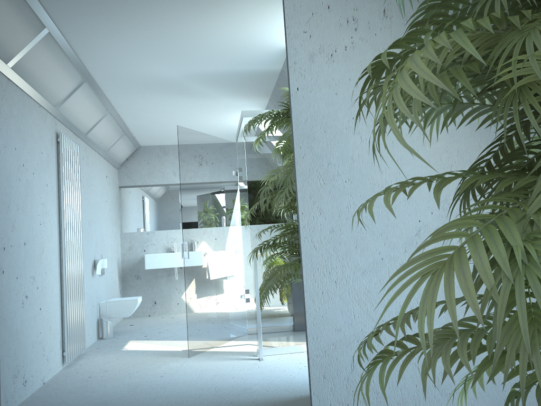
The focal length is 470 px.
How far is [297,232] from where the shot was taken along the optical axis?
181 centimetres

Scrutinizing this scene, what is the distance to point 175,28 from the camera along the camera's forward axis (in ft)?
5.98

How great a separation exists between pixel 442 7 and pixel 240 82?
97 centimetres

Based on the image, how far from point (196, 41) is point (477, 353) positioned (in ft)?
4.92

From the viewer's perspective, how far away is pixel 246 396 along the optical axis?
173 centimetres

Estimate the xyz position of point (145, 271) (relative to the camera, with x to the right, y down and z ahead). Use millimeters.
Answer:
(-460, 254, 1725)

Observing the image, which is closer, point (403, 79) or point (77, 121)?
point (403, 79)

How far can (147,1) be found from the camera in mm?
1819

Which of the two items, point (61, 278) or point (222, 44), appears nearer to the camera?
point (61, 278)

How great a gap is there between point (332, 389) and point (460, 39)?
57.2 inches

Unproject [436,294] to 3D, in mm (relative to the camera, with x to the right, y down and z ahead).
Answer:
(198, 109, 558)

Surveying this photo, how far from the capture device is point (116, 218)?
1729 mm

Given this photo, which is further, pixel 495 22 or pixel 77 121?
pixel 77 121

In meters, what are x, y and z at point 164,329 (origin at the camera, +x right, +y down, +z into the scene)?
(-0.39, 0.46, 1.71)

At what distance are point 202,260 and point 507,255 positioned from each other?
4.31 feet

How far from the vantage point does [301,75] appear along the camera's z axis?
1854 millimetres

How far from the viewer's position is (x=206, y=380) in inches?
67.6

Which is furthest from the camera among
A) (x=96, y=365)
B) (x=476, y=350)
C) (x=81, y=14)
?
(x=81, y=14)

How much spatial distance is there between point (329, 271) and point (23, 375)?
1155 mm

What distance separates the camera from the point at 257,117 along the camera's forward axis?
72.1 inches

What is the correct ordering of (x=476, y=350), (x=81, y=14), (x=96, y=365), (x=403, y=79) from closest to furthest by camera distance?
(x=403, y=79)
(x=476, y=350)
(x=96, y=365)
(x=81, y=14)

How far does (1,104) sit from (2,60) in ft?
0.54

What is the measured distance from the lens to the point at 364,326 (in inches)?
70.6
